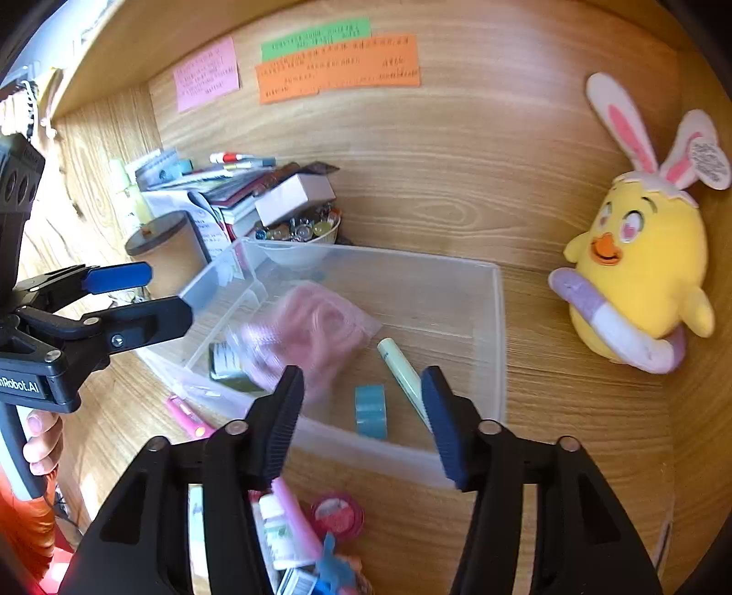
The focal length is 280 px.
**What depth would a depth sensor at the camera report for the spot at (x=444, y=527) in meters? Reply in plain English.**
About 0.135 metres from the camera.

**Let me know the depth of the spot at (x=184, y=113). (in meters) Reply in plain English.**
About 0.321 metres from the camera.

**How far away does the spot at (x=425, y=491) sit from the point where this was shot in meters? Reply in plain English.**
Looks like 0.157 metres.

